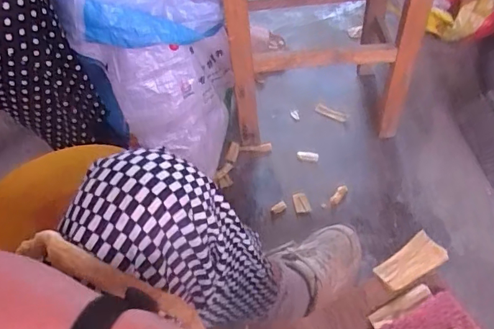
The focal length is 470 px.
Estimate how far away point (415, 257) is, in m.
0.409
